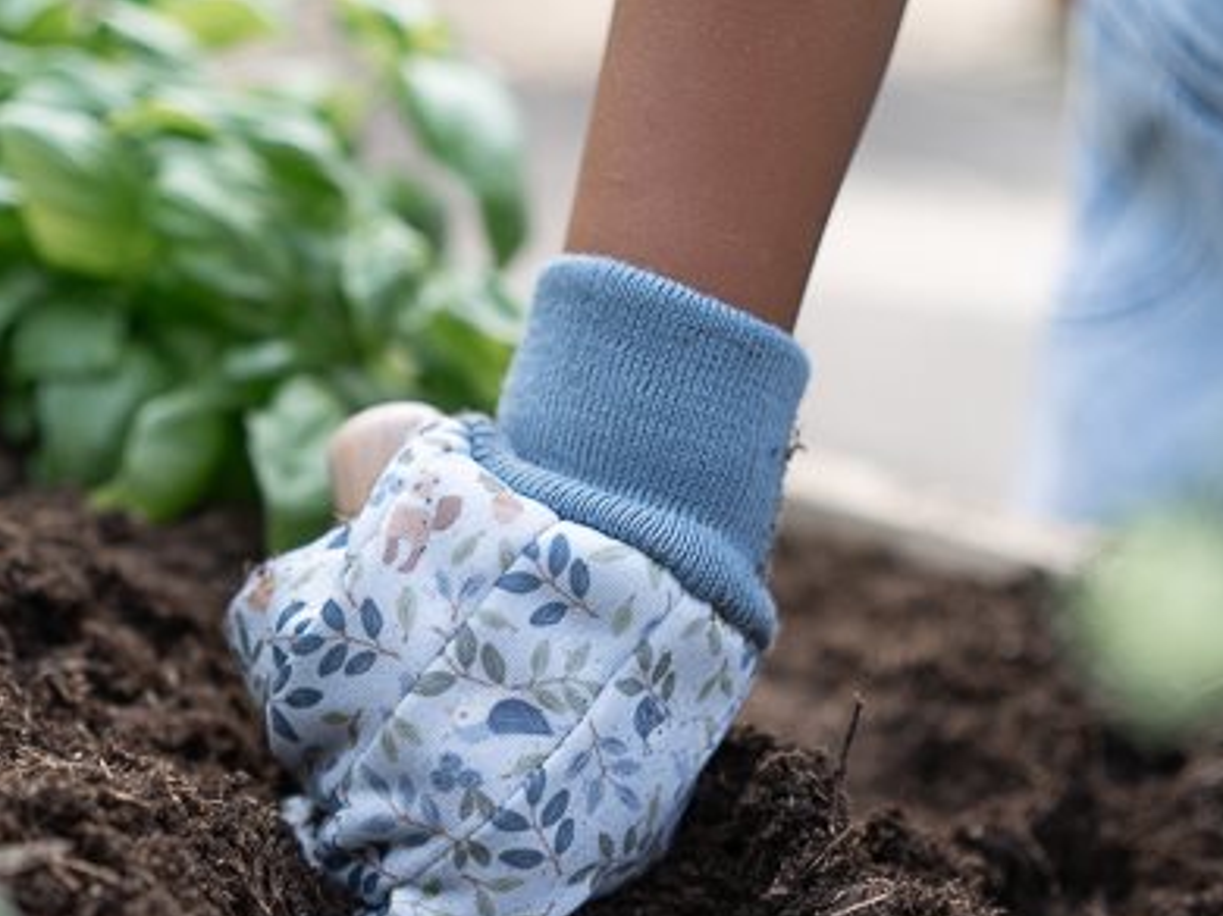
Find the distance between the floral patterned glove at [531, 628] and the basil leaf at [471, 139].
13.3 inches
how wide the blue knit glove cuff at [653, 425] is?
About 2.3 inches across.
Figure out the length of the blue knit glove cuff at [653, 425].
Probably 3.4 inches.
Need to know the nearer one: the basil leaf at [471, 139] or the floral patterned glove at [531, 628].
Looks like the floral patterned glove.
